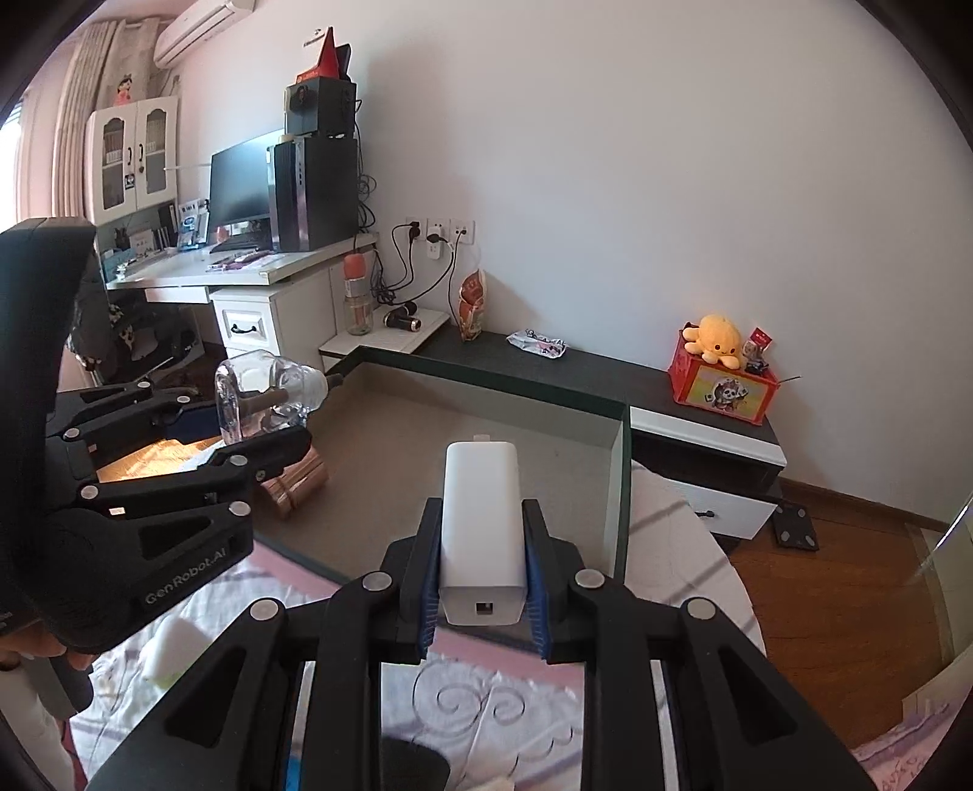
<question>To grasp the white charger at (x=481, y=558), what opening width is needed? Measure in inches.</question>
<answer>0.9</answer>
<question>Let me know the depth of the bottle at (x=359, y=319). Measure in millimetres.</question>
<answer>1134</answer>
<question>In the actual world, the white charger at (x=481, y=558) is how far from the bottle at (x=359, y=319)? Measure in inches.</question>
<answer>45.8</answer>
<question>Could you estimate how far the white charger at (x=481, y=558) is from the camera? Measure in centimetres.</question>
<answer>9.1</answer>
